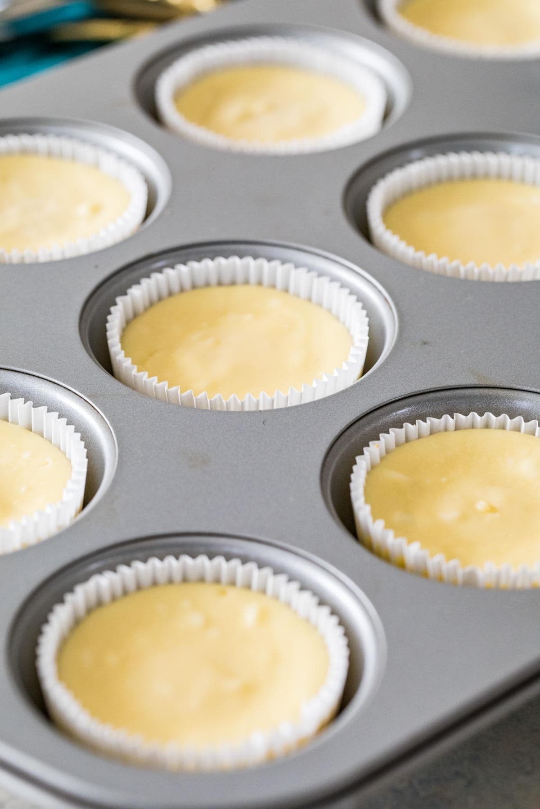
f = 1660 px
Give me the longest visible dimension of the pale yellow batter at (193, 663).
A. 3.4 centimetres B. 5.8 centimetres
B.
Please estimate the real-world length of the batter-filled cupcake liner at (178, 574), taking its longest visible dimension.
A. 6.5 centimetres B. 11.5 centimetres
A.
